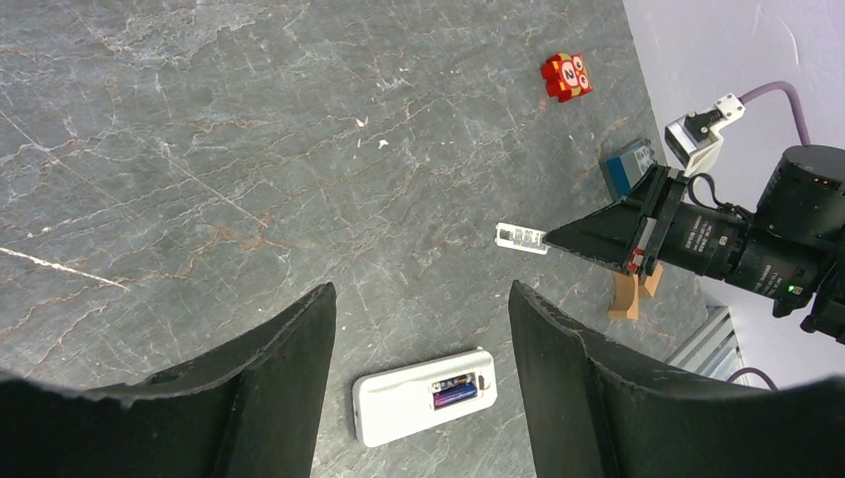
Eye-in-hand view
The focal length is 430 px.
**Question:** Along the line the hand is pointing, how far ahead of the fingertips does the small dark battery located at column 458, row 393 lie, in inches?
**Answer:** ~1.9 in

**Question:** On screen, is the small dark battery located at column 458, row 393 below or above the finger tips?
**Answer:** below

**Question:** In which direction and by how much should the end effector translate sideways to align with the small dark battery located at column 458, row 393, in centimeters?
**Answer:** right 2.7 cm

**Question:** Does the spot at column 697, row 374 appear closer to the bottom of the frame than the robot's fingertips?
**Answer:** yes

